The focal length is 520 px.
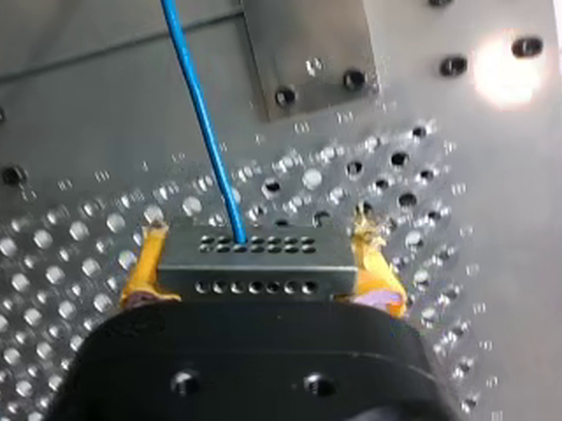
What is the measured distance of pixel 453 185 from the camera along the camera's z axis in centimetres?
24.6

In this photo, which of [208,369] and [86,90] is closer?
[208,369]

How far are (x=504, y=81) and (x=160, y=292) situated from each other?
0.187 meters

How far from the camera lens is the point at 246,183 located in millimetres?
252

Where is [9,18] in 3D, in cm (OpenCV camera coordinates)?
(-12.7, -9.0, 24.2)

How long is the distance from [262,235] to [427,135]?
0.143m

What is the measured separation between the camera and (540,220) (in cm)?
24.7

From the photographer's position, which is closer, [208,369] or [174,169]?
[208,369]

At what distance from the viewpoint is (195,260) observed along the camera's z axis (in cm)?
11.5

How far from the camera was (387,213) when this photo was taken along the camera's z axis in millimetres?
251

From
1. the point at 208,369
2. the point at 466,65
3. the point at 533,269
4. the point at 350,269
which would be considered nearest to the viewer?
the point at 208,369

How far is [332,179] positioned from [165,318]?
0.173 meters

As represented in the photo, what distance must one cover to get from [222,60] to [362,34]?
63 millimetres

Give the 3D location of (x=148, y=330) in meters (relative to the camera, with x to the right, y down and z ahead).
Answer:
(-0.021, 0.019, 0.081)

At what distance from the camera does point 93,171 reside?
255mm

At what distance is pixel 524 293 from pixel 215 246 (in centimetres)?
19.0

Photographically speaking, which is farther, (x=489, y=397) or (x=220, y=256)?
(x=489, y=397)

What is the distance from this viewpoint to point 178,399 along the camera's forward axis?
6.9 centimetres

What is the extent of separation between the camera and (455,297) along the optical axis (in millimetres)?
258

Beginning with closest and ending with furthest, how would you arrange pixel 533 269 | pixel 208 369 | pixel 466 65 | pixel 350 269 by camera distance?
pixel 208 369 < pixel 350 269 < pixel 466 65 < pixel 533 269

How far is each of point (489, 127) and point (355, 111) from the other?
59 mm

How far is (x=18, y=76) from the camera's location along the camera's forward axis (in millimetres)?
247

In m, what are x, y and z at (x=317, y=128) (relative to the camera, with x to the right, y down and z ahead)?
(0.017, -0.038, 0.244)
